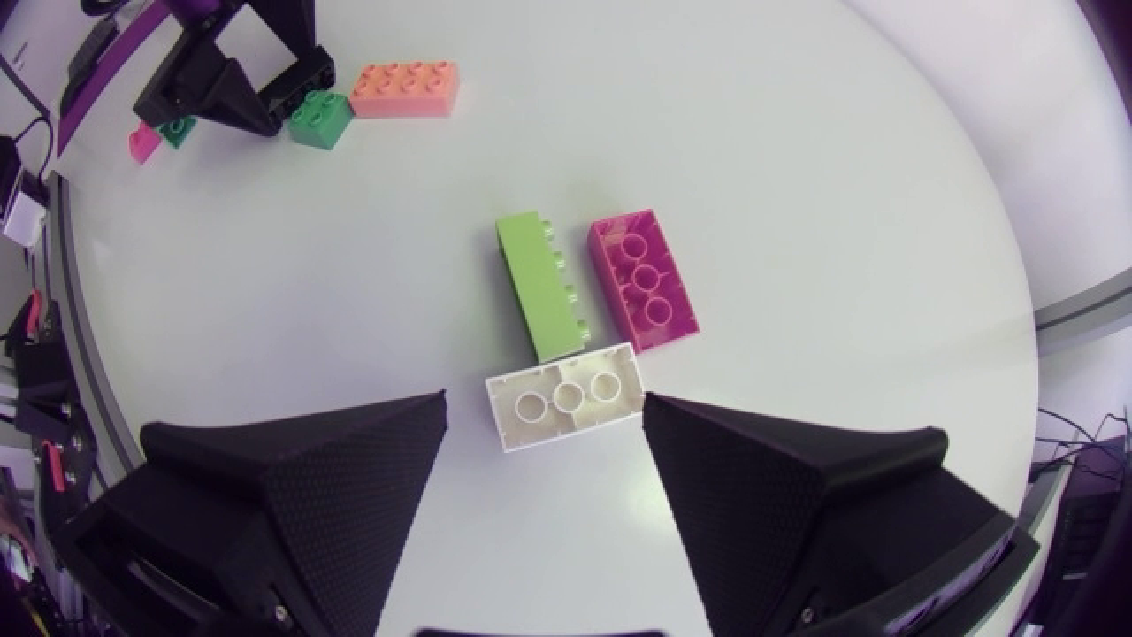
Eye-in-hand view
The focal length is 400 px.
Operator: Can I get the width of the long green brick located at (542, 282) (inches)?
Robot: 0.8in
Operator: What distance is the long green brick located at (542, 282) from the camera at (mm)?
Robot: It's about 164mm away.
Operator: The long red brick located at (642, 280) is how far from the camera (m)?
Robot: About 0.183m from the camera.
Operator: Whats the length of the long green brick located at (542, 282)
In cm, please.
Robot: About 6.3cm.
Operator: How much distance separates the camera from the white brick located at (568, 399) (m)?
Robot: Around 0.163m.
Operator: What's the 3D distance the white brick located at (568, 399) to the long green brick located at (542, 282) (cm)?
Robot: My estimate is 4.9cm.
